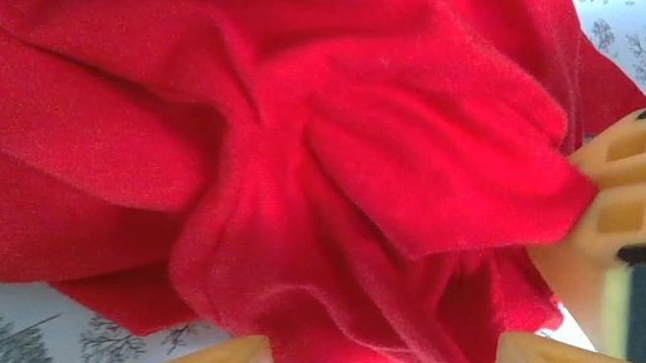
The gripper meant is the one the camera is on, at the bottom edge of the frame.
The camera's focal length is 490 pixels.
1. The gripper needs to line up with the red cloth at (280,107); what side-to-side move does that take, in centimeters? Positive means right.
-2.7
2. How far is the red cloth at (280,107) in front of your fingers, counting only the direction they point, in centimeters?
5.2
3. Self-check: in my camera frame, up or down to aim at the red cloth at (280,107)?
up
